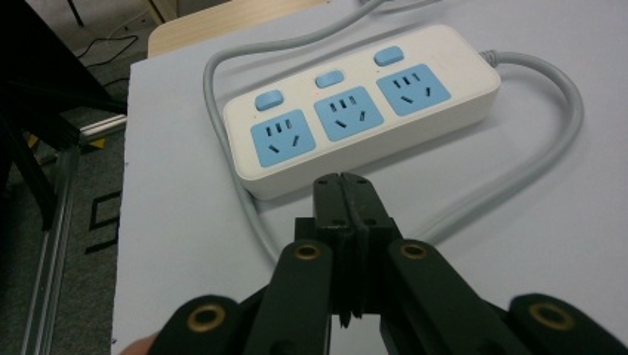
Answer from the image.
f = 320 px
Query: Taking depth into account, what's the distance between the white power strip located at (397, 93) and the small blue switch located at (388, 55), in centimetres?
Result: 3.3 centimeters
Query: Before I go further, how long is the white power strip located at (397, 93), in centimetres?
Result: 16.4 centimeters
